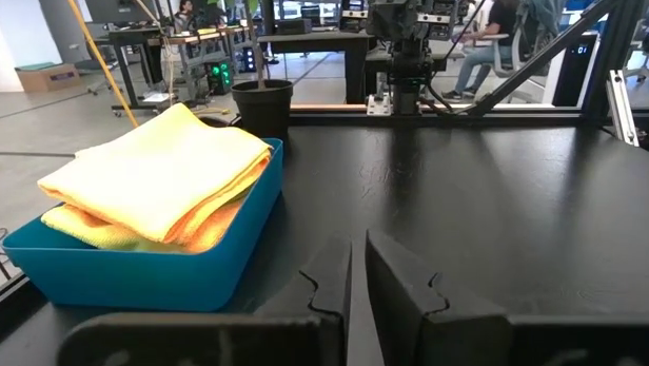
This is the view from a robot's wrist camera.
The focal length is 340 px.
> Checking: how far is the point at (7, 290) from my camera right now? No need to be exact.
The point at (7, 290) sits about 0.31 m away.
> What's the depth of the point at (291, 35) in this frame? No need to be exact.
I'd say 1.52 m.
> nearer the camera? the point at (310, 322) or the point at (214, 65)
The point at (310, 322), it seems.
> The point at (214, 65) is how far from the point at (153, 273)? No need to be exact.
I'd say 4.21 m.
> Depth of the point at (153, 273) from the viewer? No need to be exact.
I'd estimate 0.27 m.
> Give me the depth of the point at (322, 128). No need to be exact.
Roughly 0.72 m.
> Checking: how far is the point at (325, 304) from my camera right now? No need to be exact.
Estimated at 0.06 m.
